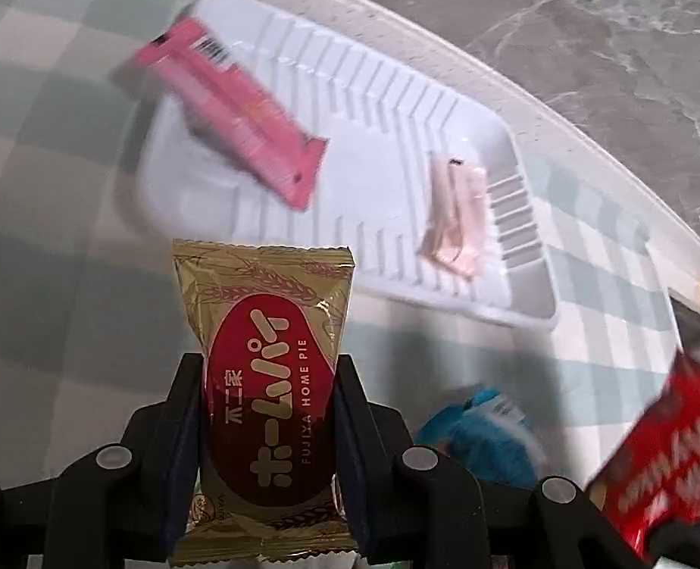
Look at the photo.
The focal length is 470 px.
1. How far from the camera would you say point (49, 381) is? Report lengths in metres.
0.152 m
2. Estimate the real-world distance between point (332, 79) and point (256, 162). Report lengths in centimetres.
13.0 cm
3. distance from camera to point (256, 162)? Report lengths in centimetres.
23.2 cm
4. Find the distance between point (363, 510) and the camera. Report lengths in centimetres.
7.6 cm
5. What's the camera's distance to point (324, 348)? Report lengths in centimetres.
11.0 cm
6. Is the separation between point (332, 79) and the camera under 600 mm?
yep
